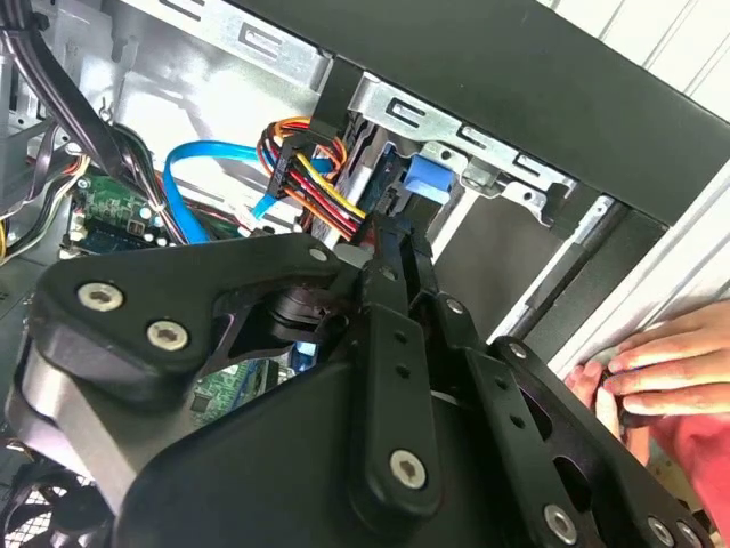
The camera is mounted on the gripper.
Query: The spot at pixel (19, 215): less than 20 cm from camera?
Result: No.
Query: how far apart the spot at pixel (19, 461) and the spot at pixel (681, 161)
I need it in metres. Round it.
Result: 0.47 m.
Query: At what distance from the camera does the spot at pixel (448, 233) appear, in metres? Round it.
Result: 0.18 m.
